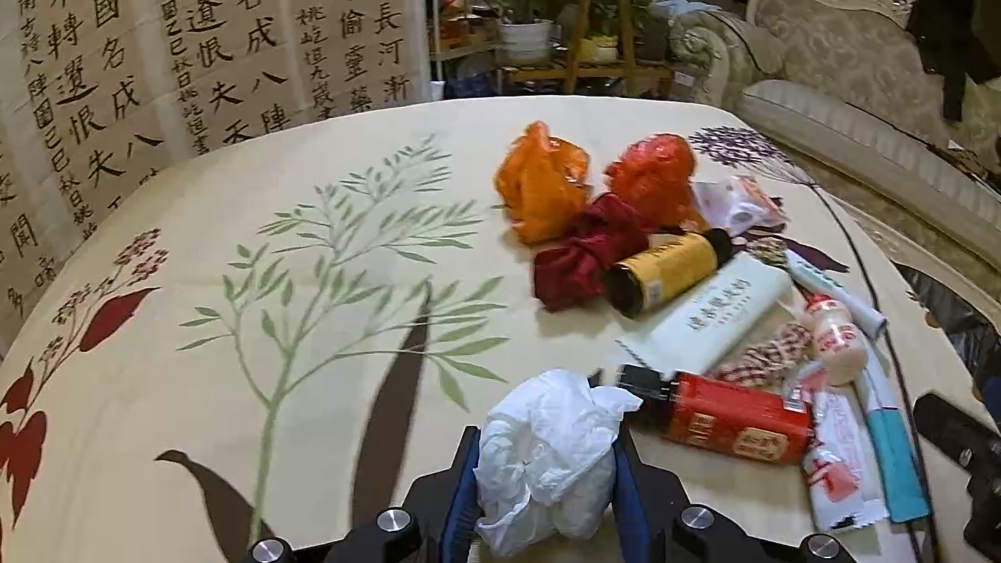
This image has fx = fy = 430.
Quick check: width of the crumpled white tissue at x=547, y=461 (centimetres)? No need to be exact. Approximately 3 cm.
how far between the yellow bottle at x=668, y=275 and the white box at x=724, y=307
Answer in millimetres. Around 29 mm, point to point.
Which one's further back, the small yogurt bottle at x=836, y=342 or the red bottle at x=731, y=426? The small yogurt bottle is farther.
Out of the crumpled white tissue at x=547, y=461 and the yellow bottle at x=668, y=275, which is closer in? That would be the crumpled white tissue.
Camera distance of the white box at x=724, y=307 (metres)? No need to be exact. That's 0.18 m.
